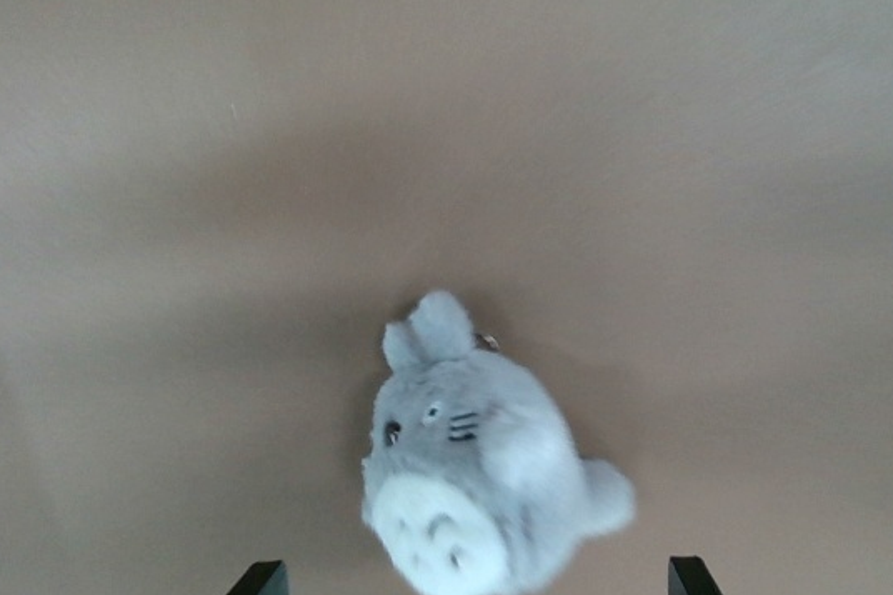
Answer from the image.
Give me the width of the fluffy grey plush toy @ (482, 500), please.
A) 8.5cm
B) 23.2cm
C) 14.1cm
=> A) 8.5cm
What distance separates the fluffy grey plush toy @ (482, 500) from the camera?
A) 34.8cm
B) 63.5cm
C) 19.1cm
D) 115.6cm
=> C) 19.1cm
